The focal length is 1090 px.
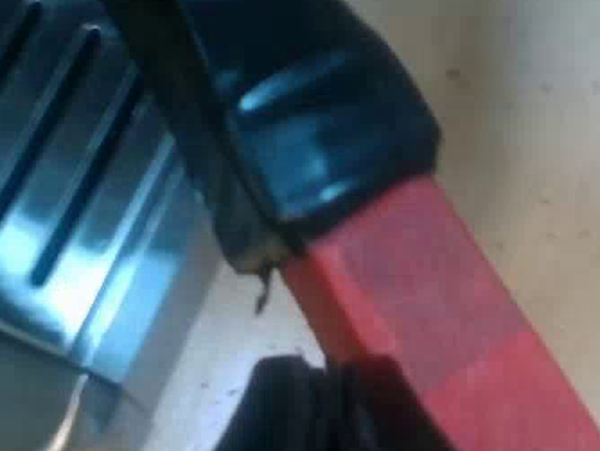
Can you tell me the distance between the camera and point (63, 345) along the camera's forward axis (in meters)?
0.252

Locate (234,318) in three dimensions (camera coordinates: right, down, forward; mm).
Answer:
(-19, 27, 320)

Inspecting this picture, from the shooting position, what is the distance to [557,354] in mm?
336

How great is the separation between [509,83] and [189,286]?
14.0 centimetres

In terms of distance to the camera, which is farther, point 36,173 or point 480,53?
point 480,53

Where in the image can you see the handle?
(273, 72)

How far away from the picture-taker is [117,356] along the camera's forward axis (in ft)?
0.841

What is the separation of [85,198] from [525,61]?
6.65 inches

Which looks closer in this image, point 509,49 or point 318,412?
point 318,412

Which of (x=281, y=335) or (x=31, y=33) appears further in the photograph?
(x=281, y=335)

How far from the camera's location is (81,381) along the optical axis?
25.2 cm

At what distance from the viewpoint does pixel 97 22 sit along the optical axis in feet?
0.905

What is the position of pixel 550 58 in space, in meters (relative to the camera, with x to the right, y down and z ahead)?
(0.084, -0.056, 0.365)

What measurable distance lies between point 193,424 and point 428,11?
15.6cm

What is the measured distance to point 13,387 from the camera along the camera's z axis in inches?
9.85

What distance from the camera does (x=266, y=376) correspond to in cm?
11.2

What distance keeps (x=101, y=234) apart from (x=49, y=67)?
4.5cm

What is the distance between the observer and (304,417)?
10.1cm
